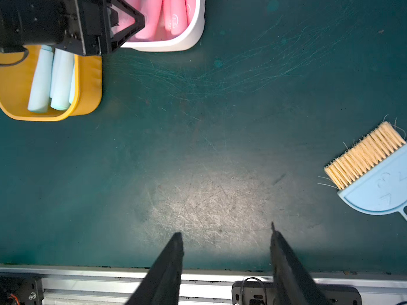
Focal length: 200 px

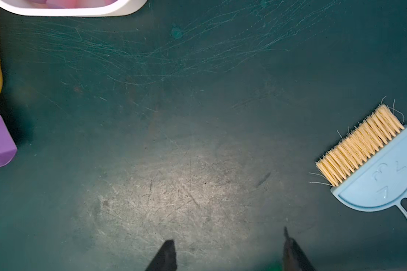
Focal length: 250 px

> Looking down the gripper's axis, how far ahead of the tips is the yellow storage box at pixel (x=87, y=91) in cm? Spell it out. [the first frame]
Twenty-five centimetres
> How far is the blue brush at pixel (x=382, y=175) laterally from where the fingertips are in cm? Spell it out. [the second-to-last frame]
Twenty-three centimetres right
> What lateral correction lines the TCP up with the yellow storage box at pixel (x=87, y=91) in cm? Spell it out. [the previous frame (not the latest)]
Twenty-two centimetres left
